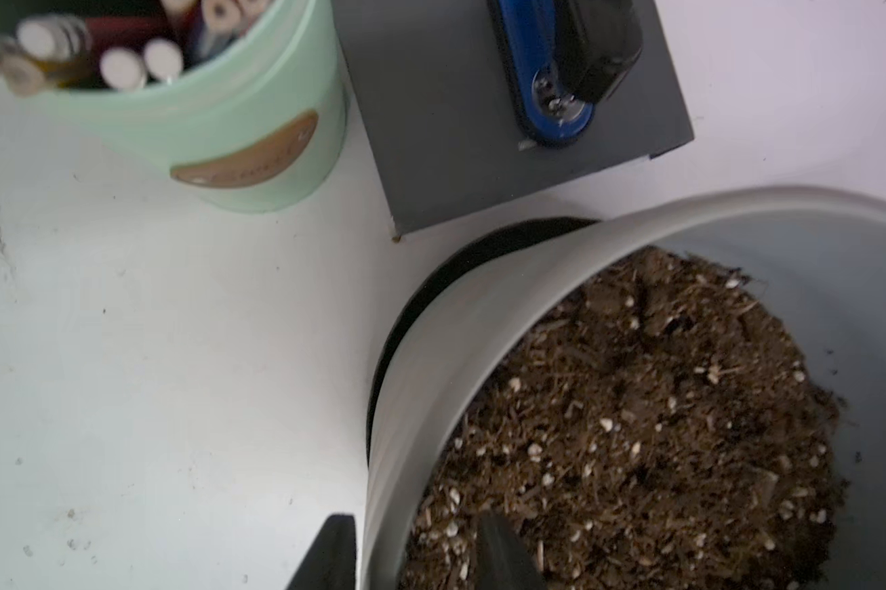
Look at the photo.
the grey book at (447, 124) horizontal side vs hand: right
the mint-green pencil cup at (233, 144) left-right offset from the fingertips (mm; count right as positive): -61
the blue stapler at (550, 4) in-plane gripper correction (mm; count right and up as positive): (59, 99)
wrist-cam vertical offset from the tool axis to the mint-green pencil cup at (233, 144) (mm; use signs: + is up): 57
the blue stapler at (550, 4) forward distance from tips along the gripper's pointing direction (mm): 172
the mint-green pencil cup at (233, 144) depth value (mm): 151
